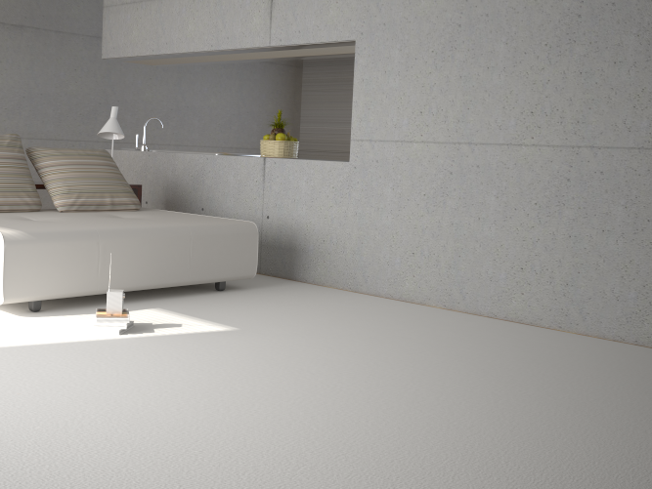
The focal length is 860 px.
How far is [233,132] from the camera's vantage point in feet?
38.2

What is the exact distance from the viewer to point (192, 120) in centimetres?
1109

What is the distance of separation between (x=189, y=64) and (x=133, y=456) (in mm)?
6790

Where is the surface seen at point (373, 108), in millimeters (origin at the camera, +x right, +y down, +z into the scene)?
(364, -1040, 6604)

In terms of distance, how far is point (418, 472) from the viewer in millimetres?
3007

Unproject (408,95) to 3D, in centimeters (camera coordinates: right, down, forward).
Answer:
(60, -111, 639)

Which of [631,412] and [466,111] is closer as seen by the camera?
[631,412]

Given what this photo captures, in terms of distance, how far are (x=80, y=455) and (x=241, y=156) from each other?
16.0 ft

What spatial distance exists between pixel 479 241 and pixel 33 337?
3.05m

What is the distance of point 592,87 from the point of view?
18.0 feet

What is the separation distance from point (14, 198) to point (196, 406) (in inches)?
137

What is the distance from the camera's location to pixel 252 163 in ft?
24.6

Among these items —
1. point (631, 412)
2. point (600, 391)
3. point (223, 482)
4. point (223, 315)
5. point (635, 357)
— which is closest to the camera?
point (223, 482)

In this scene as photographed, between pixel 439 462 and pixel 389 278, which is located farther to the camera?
pixel 389 278

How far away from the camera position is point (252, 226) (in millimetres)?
6573

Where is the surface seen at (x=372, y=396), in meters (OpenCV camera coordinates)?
(0.21, 0.68, 3.90)

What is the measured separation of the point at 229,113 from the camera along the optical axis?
1156 centimetres

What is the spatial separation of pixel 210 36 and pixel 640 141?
13.3 ft

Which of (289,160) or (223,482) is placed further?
(289,160)

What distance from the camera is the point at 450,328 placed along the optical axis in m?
5.56

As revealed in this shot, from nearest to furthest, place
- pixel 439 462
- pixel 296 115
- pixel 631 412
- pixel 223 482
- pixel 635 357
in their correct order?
pixel 223 482 < pixel 439 462 < pixel 631 412 < pixel 635 357 < pixel 296 115

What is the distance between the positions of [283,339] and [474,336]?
3.96 feet

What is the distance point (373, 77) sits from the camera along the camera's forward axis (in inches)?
259
